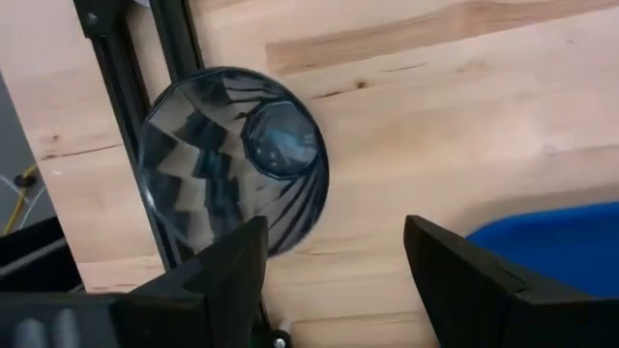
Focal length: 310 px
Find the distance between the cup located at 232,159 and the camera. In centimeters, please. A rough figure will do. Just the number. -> 24
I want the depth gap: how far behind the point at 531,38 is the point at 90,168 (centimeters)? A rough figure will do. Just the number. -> 6
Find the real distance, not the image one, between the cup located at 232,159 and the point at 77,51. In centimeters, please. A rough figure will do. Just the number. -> 14
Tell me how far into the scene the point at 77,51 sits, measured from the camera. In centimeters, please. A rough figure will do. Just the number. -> 23
